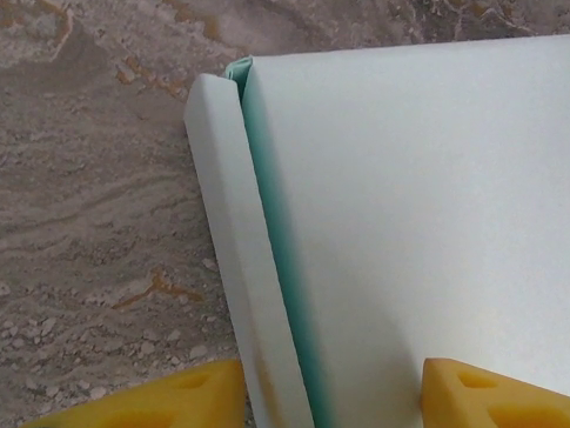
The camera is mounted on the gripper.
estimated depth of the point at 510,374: 4.2 in
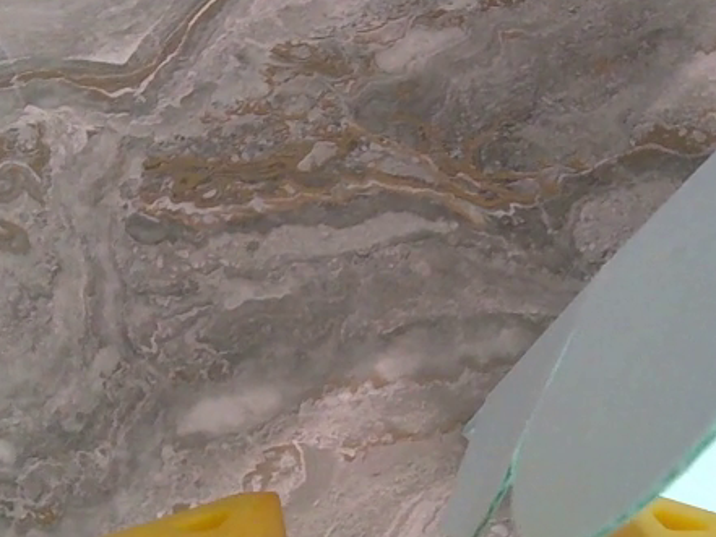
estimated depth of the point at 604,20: 10.4 in
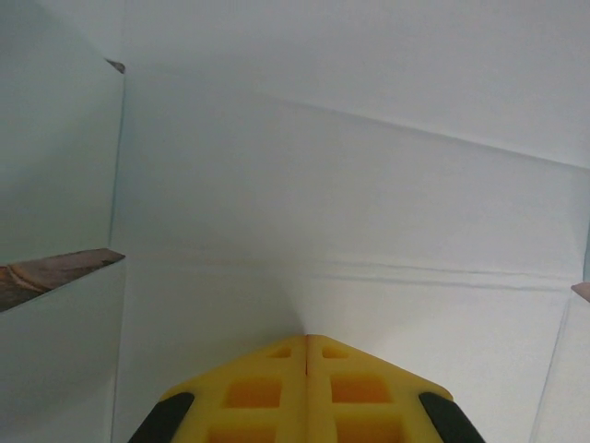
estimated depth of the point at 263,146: 3.6 in
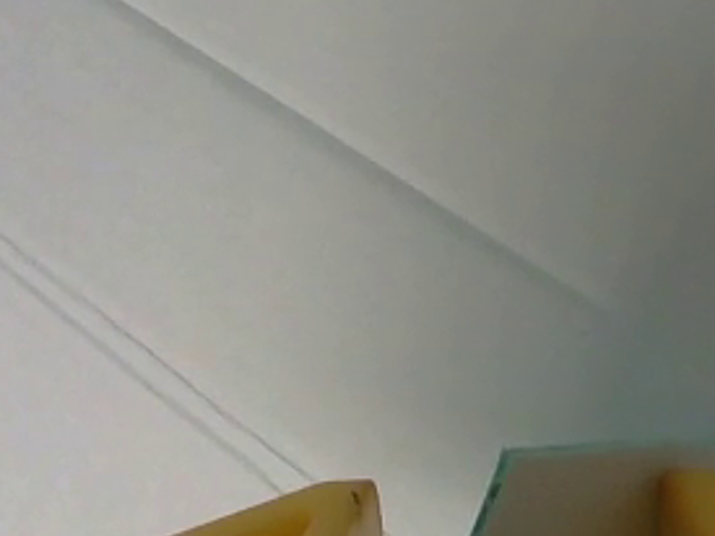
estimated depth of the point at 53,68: 5.8 in
